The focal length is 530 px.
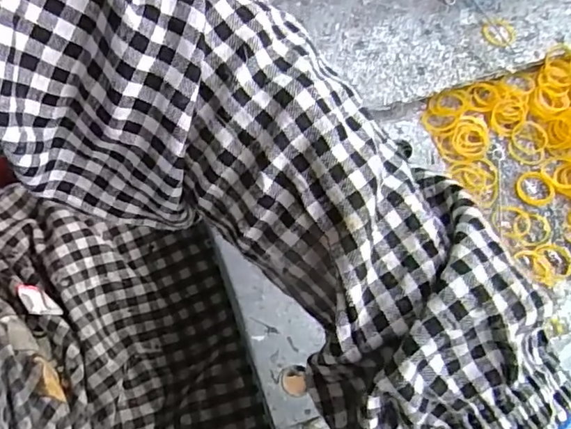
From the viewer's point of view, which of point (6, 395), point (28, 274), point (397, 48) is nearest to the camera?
point (6, 395)

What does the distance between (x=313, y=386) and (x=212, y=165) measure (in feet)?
0.319

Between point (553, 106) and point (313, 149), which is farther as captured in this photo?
point (553, 106)

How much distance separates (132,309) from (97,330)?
3.6 centimetres

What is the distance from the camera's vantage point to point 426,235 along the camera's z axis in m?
0.193

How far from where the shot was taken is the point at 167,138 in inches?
7.45

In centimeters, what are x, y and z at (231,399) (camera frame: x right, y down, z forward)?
(-4.2, 14.4, 41.3)

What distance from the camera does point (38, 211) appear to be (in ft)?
1.412

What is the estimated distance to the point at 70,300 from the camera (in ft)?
1.295

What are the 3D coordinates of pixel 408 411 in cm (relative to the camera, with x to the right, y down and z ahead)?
(4.2, 6.7, 18.0)

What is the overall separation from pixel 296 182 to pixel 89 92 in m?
0.079

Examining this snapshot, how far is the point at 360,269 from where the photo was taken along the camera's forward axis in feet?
0.596

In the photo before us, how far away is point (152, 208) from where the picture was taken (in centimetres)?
22.3

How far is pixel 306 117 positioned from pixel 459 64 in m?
0.309

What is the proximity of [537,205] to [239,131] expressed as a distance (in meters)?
0.309

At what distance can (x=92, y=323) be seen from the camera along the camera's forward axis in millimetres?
396

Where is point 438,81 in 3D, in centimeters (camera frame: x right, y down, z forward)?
(12.7, -11.0, 43.9)

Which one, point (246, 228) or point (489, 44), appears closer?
point (246, 228)

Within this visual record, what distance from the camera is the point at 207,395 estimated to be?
41.3cm

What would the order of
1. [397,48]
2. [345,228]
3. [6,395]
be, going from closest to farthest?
1. [345,228]
2. [6,395]
3. [397,48]

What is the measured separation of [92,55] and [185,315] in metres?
0.303

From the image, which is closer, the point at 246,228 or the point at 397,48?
the point at 246,228

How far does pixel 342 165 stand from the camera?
0.604ft
